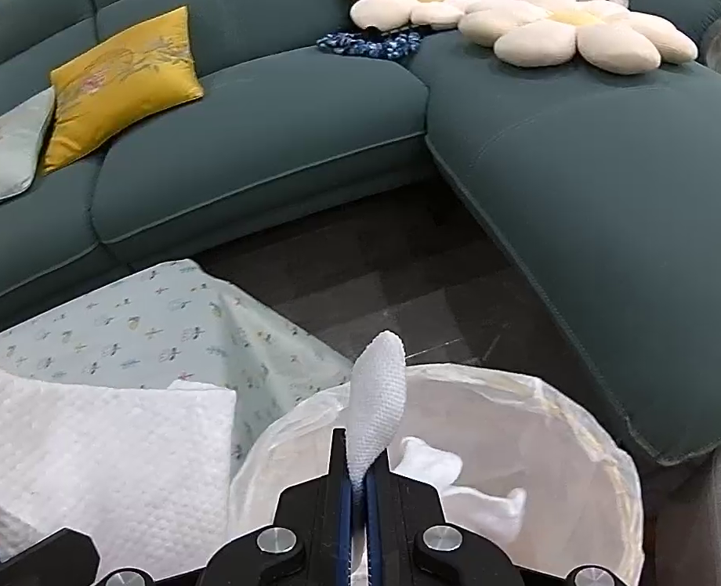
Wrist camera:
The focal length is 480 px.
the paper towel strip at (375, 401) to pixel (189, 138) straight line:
91 centimeters
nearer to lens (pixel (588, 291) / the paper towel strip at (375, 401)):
the paper towel strip at (375, 401)
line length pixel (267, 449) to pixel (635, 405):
38 centimeters
